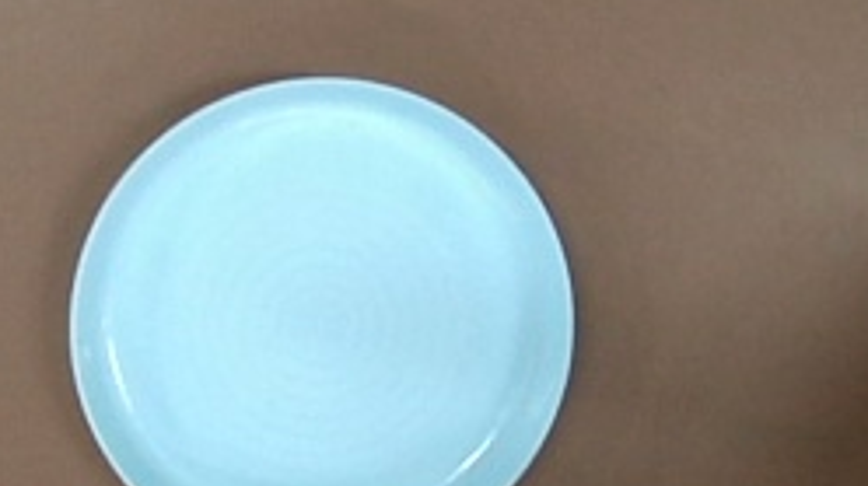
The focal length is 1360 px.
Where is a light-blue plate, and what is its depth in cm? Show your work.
Location: (327, 277)
Endpoints: (71, 325), (572, 325)
Apparent size = 572 − 71 = 501 px
Real size ≈ 18.6 cm
Depth = focal length × real size / apparent size = 1360 × 18.6 / 501 = 50.5 cm
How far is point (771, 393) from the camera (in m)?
0.534
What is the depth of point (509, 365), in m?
0.517
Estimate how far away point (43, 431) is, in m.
0.521
